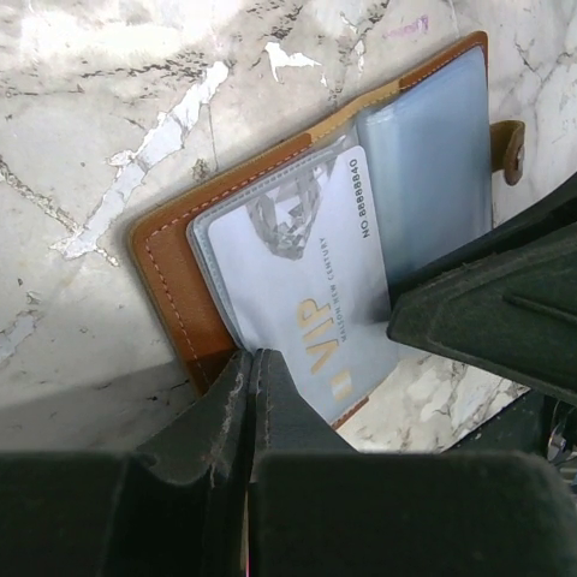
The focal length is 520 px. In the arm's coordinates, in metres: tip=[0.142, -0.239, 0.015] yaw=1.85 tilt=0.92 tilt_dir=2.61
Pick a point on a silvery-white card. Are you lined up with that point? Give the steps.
Silvery-white card: pixel (293, 241)
Spot straight below the gripper: (241, 353)
Gap right in the image ≈ 0.011 m
Gap up in the image ≈ 0.033 m
Image right, in the arm's axes = (cos(yaw), sin(yaw)) = (cos(1.85), sin(1.85)) = (-0.276, 0.961)
Image up, in the arm's axes = (-sin(yaw), cos(yaw)) = (-0.961, -0.276)
Move = gap right × image right + gap up × image up = 0.011 × (-0.276, 0.961) + 0.033 × (-0.961, -0.276) = (-0.035, 0.001) m
Target = tip + move = (0.142, -0.239) + (-0.035, 0.001) = (0.107, -0.238) m
Distance to move = √((-0.035)² + 0.001²) = 0.035 m
Lined up (within 0.02 m)? 0.035 ≥ 0.02, so no
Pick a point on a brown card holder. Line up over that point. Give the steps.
Brown card holder: pixel (159, 245)
Spot straight below the gripper: (241, 353)
Gap right in the image ≈ -0.027 m
Gap up in the image ≈ 0.036 m
Image right, in the arm's axes = (cos(yaw), sin(yaw)) = (cos(1.85), sin(1.85)) = (-0.276, 0.961)
Image up, in the arm's axes = (-sin(yaw), cos(yaw)) = (-0.961, -0.276)
Move = gap right × image right + gap up × image up = -0.027 × (-0.276, 0.961) + 0.036 × (-0.961, -0.276) = (-0.027, -0.036) m
Target = tip + move = (0.142, -0.239) + (-0.027, -0.036) = (0.115, -0.275) m
Distance to move = √((-0.027)² + (-0.036)²) = 0.045 m
Already lined up (within 0.02 m)? 0.045 ≥ 0.02, so no
